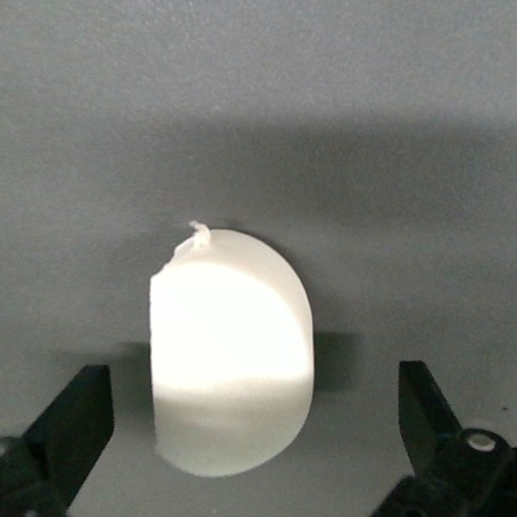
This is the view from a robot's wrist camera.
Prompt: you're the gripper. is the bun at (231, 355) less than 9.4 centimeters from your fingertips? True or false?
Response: True

